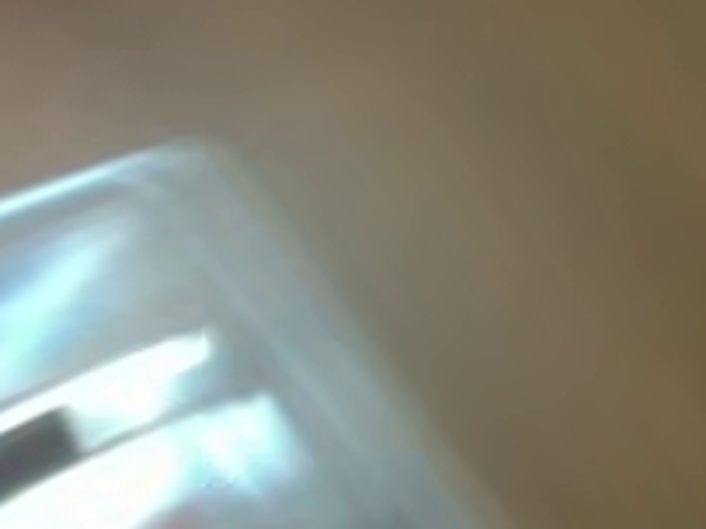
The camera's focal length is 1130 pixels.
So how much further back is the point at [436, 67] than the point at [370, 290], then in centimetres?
8 cm

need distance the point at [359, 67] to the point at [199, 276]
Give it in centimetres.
15 cm

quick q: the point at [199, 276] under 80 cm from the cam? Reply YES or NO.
YES

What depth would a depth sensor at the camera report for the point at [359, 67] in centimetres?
59 cm

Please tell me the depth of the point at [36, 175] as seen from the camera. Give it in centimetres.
54 cm

